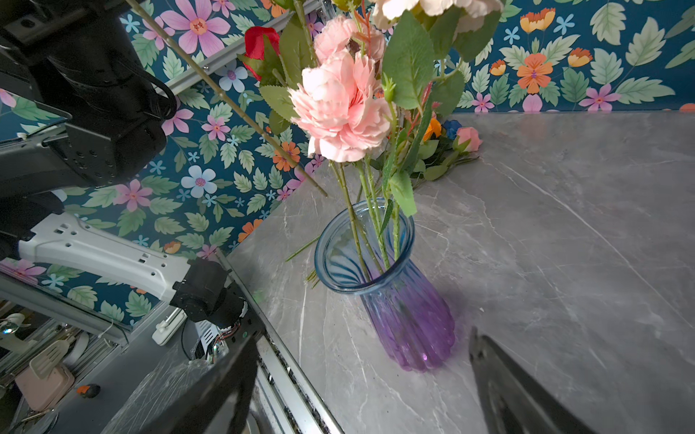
the spot at (x=510, y=283) observed depth:
14.0 inches
direct distance the spot at (x=224, y=263)–the spot at (x=439, y=270):
24.0 inches
viewer distance to the spot at (x=224, y=263):
27.7 inches
range offset the spot at (x=276, y=244) behind the spot at (x=439, y=270):
9.7 inches
camera depth of the spot at (x=287, y=213):
29.2 inches
est. distance the spot at (x=287, y=213) to the spot at (x=276, y=244):
4.4 inches
which farther the spot at (x=219, y=59) or the spot at (x=349, y=270):
The spot at (x=219, y=59)
Euclidean distance the spot at (x=510, y=283) to the spot at (x=219, y=59):
32.4 inches
